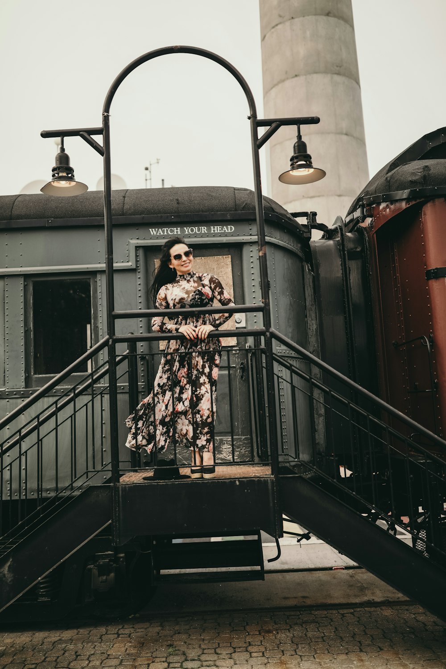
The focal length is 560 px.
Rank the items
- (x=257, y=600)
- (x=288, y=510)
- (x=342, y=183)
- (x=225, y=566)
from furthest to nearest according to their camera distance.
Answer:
(x=342, y=183), (x=257, y=600), (x=225, y=566), (x=288, y=510)

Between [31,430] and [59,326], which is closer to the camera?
[31,430]

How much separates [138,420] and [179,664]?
5.76 ft

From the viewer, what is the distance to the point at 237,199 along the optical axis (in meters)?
5.21

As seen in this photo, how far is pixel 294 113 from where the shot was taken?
16203 mm

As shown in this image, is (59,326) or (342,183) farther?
(342,183)

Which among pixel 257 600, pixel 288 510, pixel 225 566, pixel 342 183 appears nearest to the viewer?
pixel 288 510

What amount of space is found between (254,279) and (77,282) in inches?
62.8

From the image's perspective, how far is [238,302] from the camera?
5.09m

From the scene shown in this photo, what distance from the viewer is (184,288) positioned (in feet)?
13.7

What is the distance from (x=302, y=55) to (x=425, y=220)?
13545mm

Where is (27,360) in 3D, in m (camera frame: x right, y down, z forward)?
(-1.70, 0.23, 4.91)

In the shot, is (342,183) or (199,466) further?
(342,183)

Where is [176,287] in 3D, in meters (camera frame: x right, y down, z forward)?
(-0.35, -0.35, 4.18)

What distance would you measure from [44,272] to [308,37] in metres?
14.8

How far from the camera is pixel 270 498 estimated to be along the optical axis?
3744 mm

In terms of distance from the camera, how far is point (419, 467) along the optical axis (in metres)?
4.74

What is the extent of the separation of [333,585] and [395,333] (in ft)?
8.80

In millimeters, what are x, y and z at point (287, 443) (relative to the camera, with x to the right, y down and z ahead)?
(568, 965, 4953)

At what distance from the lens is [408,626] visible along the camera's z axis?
4.55 meters

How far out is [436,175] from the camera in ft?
16.7

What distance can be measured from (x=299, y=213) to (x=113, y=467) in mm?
3769

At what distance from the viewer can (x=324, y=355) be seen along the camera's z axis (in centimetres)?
563
